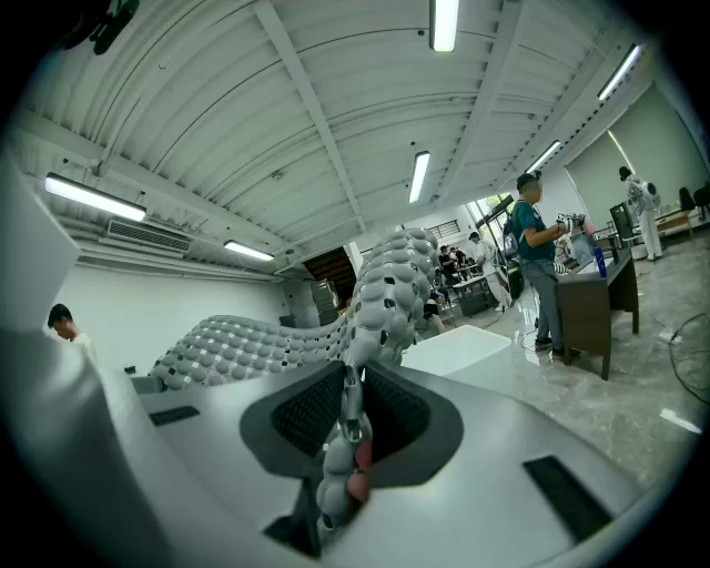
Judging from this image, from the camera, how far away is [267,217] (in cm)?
251.1

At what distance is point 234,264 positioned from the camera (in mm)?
3570

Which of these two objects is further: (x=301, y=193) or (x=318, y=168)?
(x=301, y=193)

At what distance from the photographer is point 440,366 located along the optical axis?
3.256ft

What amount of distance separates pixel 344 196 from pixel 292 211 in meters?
0.922

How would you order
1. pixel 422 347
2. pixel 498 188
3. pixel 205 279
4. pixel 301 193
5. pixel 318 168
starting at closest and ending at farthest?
1. pixel 422 347
2. pixel 318 168
3. pixel 301 193
4. pixel 205 279
5. pixel 498 188

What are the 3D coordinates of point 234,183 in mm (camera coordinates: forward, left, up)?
(1588, 1468, 1167)

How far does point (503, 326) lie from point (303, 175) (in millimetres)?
3830

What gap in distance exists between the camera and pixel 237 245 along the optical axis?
226.9cm

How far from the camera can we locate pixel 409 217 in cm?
391.7

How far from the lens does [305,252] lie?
13.776 feet

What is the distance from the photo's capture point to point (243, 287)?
374.5cm

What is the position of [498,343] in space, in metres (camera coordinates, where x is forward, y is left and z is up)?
(0.919, -0.994, -0.442)

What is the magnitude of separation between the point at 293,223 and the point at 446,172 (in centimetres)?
308.0

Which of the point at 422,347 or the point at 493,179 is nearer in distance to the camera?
the point at 422,347

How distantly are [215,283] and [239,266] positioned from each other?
0.882 metres

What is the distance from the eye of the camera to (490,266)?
2779mm

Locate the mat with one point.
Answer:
(388, 292)
